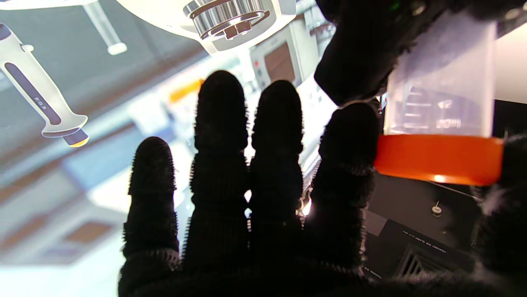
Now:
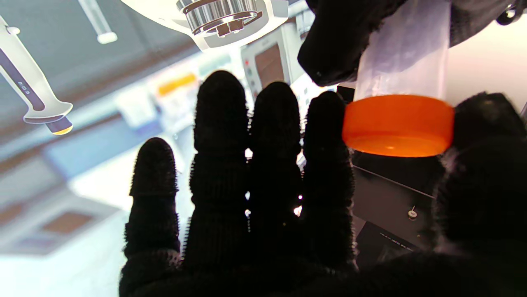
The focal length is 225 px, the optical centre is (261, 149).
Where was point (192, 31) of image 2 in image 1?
[199, 36]
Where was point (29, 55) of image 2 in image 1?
[44, 71]
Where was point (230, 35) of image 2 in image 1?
[238, 37]
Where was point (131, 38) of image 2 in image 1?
[140, 48]
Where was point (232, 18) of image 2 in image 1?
[239, 19]
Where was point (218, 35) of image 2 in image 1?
[226, 37]
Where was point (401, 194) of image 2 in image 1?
[423, 190]
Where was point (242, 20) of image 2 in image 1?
[250, 21]
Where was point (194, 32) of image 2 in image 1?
[202, 36]
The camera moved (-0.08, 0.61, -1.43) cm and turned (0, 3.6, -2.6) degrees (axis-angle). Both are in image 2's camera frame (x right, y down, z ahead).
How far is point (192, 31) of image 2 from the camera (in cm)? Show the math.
Same point in image 1: (199, 36)
Lens distortion: small
Without the rotation = (199, 36) rotated by (0, -3.6, 2.6) degrees = (189, 31)
Disparity in x = 189 − 192 = -3 px, too small to triangulate
Depth by eye ≈ 61.2 cm
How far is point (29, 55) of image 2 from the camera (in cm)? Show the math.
Same point in image 1: (44, 71)
Lens distortion: too large to triangulate
Depth by eye ≈ 40.2 cm
